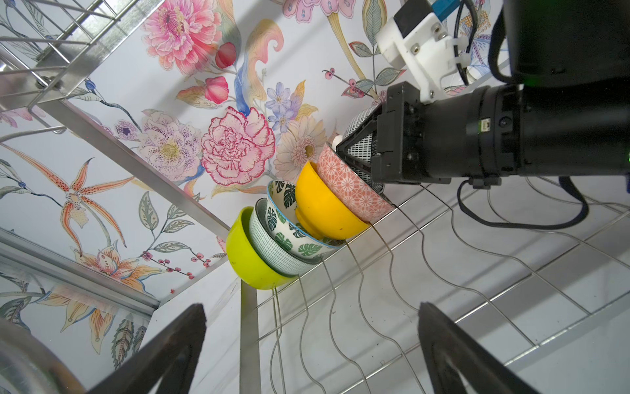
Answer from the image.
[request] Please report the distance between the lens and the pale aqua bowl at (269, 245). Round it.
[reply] 10 inches
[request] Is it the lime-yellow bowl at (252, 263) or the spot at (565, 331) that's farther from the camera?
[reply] the lime-yellow bowl at (252, 263)
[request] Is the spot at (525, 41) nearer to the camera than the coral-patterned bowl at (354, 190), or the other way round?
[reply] the spot at (525, 41)
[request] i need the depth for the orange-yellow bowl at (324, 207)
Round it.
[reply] 10 inches
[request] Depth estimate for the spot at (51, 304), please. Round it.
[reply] 17 inches
